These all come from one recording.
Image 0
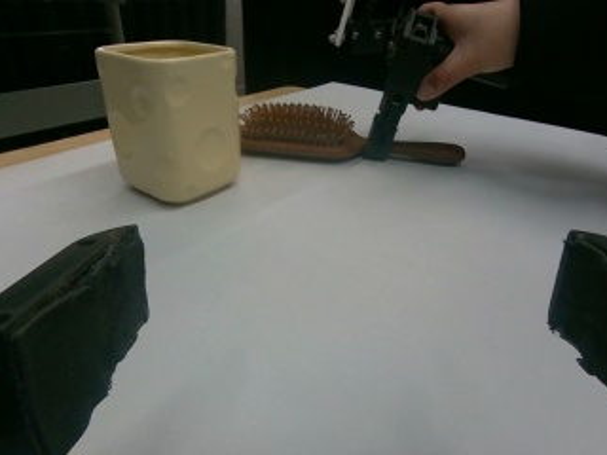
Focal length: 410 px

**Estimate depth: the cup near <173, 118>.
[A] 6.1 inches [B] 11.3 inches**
B

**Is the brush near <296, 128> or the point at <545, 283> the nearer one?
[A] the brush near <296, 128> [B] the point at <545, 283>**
B

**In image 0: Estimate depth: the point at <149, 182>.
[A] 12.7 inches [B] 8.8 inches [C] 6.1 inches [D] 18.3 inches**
A

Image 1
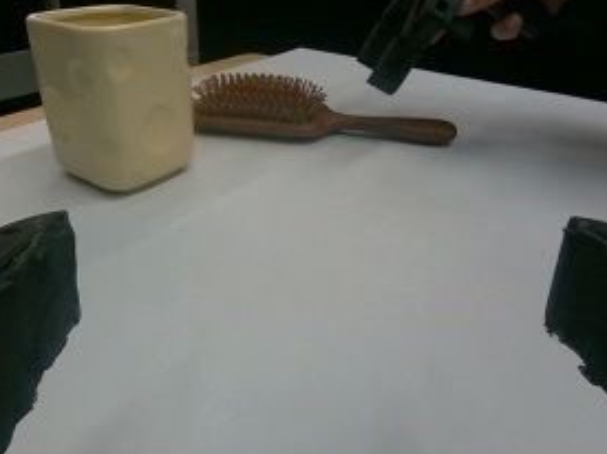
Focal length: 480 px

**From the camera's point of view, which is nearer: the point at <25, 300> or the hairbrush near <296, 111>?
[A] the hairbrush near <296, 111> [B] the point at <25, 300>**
B

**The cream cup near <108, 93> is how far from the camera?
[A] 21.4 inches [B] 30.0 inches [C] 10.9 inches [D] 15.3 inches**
C

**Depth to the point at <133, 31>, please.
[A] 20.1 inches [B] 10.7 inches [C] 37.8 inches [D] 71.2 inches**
B

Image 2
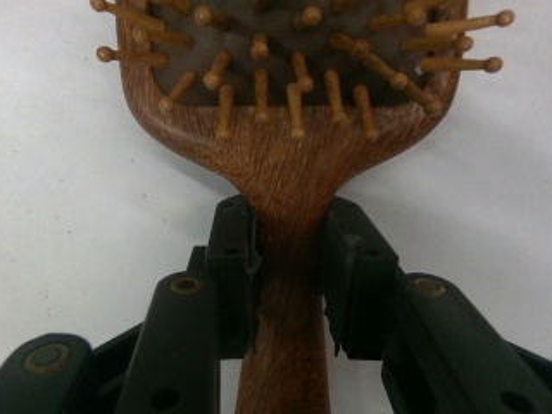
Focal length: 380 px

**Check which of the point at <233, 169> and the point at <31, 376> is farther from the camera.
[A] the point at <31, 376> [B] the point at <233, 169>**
B

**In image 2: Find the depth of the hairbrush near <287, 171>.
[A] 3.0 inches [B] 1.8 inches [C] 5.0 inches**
A

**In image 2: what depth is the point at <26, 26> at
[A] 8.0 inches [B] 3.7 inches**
B

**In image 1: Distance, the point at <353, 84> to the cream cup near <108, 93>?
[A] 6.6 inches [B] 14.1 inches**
B

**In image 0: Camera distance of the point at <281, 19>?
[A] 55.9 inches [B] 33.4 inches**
A

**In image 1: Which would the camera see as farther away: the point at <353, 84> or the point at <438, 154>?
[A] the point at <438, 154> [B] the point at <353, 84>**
B

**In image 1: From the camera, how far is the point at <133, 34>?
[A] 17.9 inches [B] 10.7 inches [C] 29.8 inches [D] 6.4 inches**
B

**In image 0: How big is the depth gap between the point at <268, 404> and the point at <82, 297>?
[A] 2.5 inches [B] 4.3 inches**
B

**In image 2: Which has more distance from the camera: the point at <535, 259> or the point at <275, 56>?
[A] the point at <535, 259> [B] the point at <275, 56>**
A

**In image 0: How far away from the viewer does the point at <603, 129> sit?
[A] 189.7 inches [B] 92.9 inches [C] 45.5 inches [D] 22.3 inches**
D

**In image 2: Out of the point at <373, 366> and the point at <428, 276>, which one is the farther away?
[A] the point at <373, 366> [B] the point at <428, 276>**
A

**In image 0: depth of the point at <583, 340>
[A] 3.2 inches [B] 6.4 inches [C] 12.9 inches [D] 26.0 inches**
A

